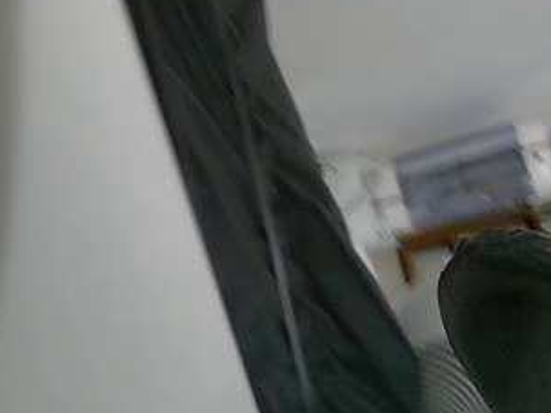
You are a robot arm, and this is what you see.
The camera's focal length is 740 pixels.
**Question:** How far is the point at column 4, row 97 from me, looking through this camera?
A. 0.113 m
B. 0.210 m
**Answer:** A

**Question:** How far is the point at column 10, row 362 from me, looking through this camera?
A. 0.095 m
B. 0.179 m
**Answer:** A

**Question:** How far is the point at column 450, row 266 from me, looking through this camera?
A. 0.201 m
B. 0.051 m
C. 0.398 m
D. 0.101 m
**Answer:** D

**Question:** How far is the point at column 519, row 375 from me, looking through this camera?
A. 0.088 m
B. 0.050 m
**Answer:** A

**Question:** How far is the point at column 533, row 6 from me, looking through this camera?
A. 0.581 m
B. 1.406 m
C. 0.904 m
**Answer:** C

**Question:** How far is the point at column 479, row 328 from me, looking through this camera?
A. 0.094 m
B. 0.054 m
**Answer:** A

